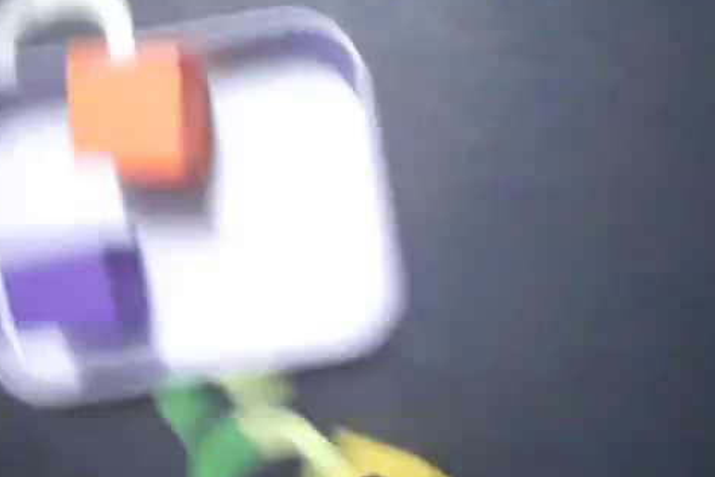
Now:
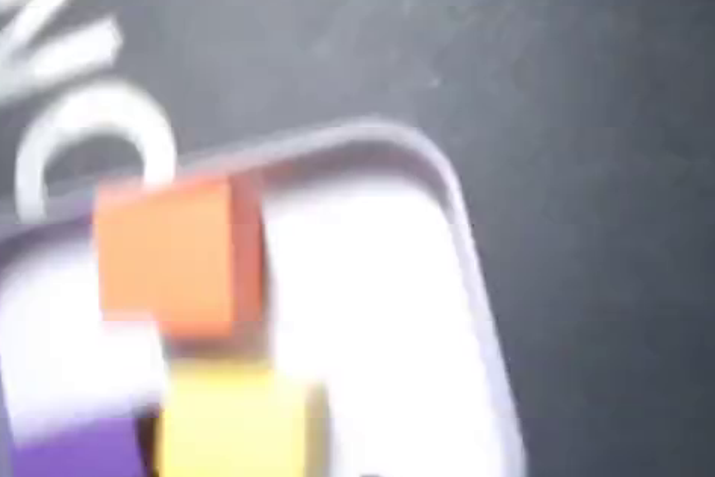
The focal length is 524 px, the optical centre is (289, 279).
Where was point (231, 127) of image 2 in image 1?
[184, 11]
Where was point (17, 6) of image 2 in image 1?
out of view
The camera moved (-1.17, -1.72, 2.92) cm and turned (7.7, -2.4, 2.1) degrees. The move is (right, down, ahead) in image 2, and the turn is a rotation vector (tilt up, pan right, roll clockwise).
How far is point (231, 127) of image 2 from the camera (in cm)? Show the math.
Same point in image 1: (184, 11)
Lens distortion: small
With the camera's turn undone = (184, 11) rotated by (-7.7, 2.4, -2.1) degrees = (204, 99)
Parallax in y = 99 - 127 = -28 px
Pixels from centre = 99 - 279 = -180 px
Depth = (focal length × move down - pixels from centre × move ahead) / parallax = (524 × (-1.72) - (-180) × 2.92) / (-28) = (-901.28 - (-525.6)) / (-28) = -375.68 / (-28) = 13.4 cm
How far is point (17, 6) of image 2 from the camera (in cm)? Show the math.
Same point in image 1: out of view, so can't triangulate
Depth by eye ≈ 15.2 cm
